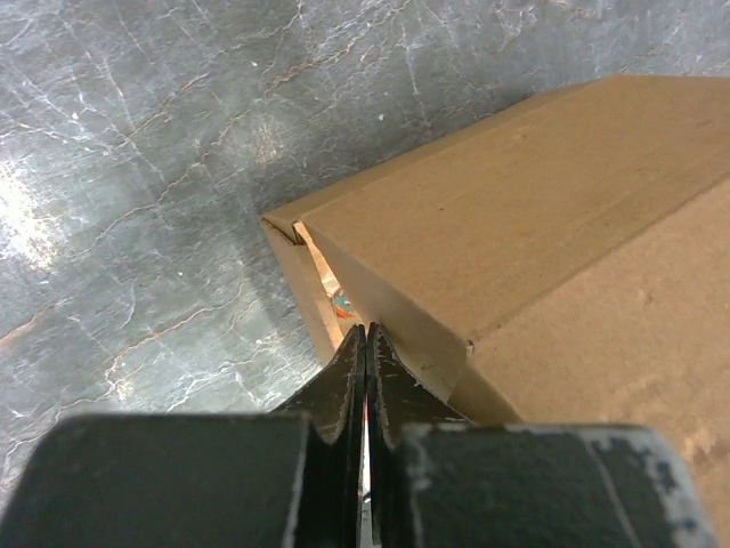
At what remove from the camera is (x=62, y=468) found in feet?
0.103

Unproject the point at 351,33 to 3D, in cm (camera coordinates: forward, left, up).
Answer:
(19.6, 0.9, 10.6)

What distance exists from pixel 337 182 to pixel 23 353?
14.5cm

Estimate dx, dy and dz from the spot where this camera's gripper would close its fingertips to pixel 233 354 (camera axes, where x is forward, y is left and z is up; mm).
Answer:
(64, 64, -18)

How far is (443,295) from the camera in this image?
0.105 m

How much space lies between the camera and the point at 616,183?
12.9 cm

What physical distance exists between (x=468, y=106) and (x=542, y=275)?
162mm

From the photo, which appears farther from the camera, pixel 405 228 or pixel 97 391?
pixel 97 391

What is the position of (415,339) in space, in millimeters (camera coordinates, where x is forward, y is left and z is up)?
(117, -11, -17)

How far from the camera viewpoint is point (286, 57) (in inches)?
7.33

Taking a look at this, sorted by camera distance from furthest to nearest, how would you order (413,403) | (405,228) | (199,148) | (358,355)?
(199,148)
(405,228)
(358,355)
(413,403)

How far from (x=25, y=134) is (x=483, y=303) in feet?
0.533

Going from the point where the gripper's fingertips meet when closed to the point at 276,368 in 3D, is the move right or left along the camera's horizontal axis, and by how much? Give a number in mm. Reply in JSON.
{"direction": "left", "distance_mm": 46}

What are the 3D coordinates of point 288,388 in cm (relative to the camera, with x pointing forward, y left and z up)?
(23.3, 4.4, -5.9)

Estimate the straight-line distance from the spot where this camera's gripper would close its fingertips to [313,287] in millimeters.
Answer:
34

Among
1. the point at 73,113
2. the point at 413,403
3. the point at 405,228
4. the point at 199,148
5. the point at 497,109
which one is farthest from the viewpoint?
the point at 497,109

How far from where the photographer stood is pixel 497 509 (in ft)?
0.098

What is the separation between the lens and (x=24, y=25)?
144 mm

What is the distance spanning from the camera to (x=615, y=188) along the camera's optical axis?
0.127m

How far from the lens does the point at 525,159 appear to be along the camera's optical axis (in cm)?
15.6

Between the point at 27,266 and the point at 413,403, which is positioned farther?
the point at 27,266

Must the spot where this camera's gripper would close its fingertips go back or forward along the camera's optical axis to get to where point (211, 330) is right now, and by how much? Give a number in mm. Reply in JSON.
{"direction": "forward", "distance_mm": 55}

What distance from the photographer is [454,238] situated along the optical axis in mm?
124

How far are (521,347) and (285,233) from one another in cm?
10.8

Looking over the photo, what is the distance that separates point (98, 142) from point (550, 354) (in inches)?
6.61

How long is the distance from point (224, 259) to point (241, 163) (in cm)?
4.2

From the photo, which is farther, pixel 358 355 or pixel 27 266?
pixel 27 266
